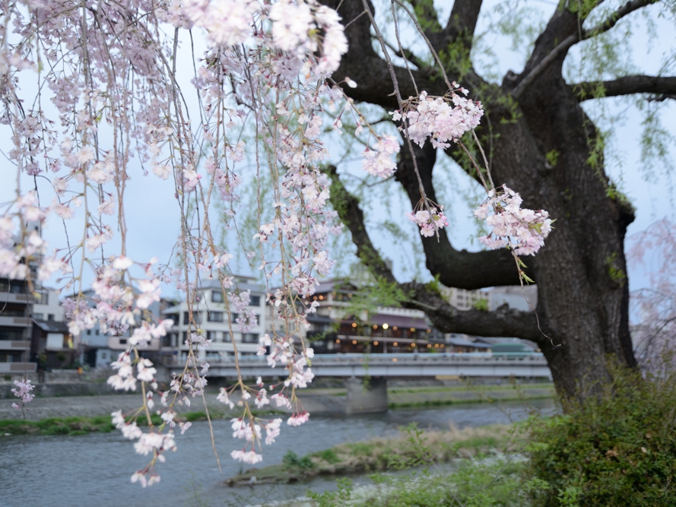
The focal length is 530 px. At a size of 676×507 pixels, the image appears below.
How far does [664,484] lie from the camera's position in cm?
318

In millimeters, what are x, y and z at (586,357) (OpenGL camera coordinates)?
(2225, -932, -4654)

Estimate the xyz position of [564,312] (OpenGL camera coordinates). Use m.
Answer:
(2.07, -0.54, -4.76)

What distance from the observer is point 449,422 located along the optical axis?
54.4 feet

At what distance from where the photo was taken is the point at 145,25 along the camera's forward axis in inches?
93.8

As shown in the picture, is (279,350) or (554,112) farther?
(554,112)

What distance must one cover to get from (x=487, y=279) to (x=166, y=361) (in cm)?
1800

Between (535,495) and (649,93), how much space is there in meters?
4.12

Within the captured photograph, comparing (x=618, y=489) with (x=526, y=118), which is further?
(x=526, y=118)

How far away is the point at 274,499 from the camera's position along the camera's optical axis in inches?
261

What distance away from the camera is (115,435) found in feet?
44.3

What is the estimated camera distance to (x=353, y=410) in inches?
840

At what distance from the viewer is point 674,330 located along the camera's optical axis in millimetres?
6200

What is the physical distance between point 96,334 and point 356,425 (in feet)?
50.6

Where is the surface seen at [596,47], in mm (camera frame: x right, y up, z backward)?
(2094, 1669, -4212)

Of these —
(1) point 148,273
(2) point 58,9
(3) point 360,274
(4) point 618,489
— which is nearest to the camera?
(1) point 148,273

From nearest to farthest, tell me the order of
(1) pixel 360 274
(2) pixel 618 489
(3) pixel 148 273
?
(3) pixel 148 273 → (2) pixel 618 489 → (1) pixel 360 274

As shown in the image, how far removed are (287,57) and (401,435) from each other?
12.1 meters

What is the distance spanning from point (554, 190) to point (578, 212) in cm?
43

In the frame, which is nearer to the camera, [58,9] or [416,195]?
[58,9]

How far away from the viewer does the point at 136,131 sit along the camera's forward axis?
289cm

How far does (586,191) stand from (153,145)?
4.63 meters

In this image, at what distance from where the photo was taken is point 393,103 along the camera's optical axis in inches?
194
